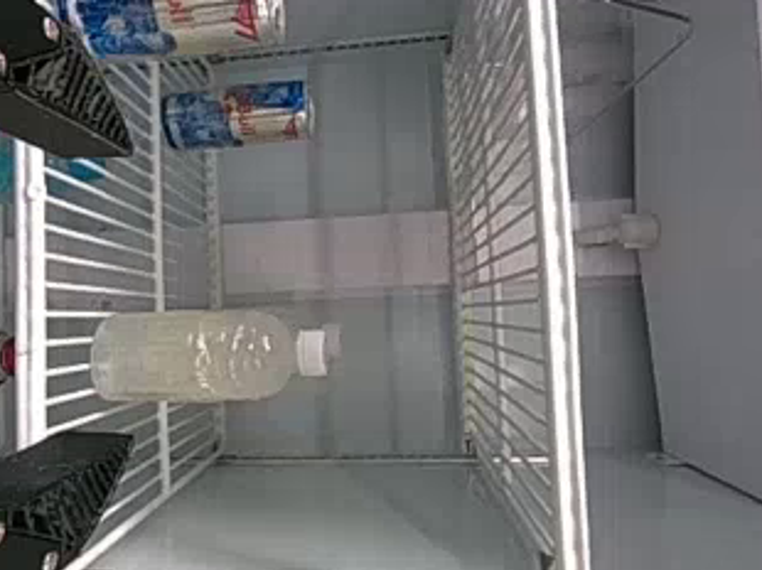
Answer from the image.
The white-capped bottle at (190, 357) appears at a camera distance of 13.1 in.
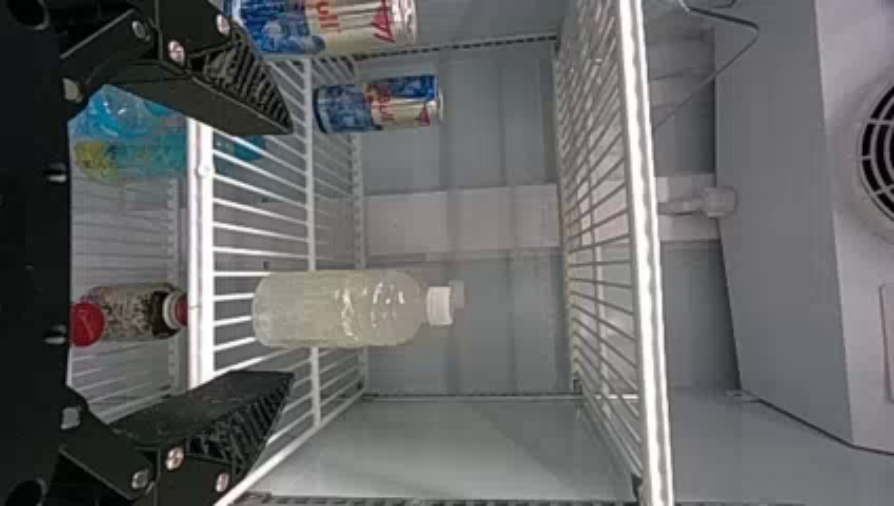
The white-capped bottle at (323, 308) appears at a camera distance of 13.3 in.
